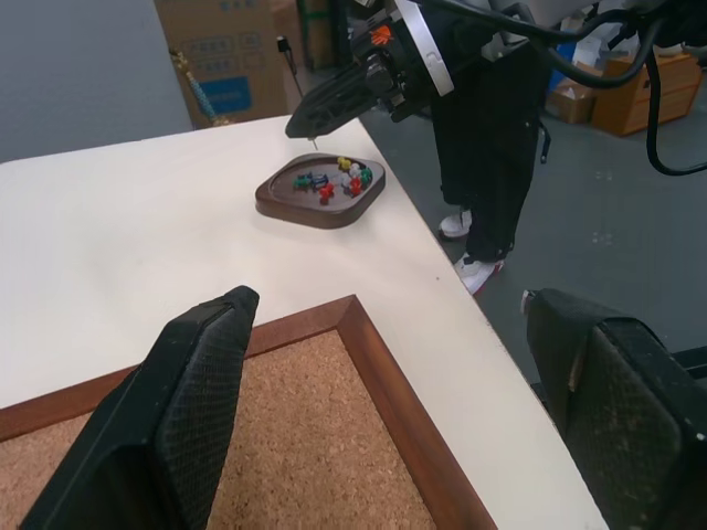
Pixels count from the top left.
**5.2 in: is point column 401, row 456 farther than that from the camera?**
Yes

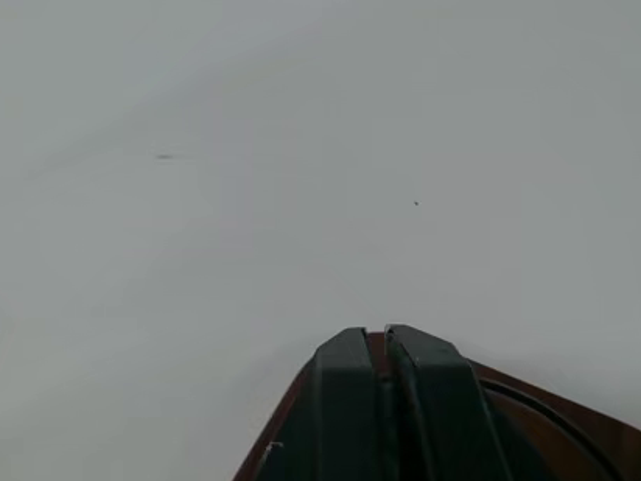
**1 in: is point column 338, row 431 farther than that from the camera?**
Yes

